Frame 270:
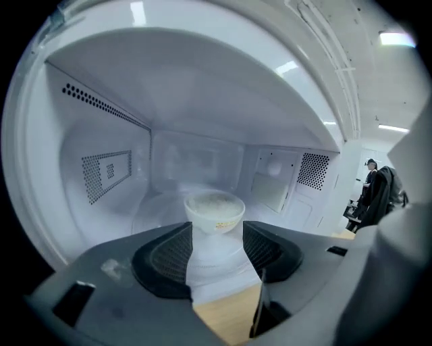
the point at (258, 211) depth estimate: 24.0 centimeters.
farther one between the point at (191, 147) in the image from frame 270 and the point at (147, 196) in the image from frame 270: The point at (191, 147) in the image from frame 270.
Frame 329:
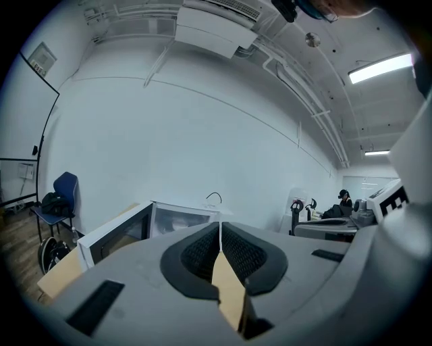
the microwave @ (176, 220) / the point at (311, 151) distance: 283.8 centimeters.
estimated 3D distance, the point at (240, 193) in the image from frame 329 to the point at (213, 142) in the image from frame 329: 66.3 centimeters.
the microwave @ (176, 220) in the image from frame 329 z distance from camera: 45.5 centimeters.
